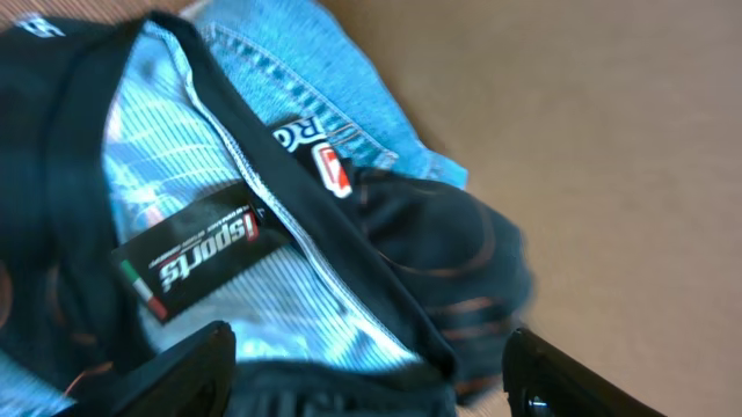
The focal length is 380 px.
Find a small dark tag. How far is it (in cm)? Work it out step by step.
Pixel: (176, 262)
Edges: (135, 289), (261, 206)
Apparent size = √((261 − 135)² + (289 − 206)²) = 151 px
Physical size ≈ 5.0 cm
Depth = focal length × physical size ÷ apparent size = 380 × 5.0 ÷ 151 = 12.6 cm
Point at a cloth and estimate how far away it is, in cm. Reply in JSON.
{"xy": [375, 236], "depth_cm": 15.0}
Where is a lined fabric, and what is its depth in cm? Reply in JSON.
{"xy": [168, 163], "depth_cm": 13.4}
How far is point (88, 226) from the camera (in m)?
0.123
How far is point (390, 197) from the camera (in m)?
0.157
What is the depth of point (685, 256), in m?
0.238
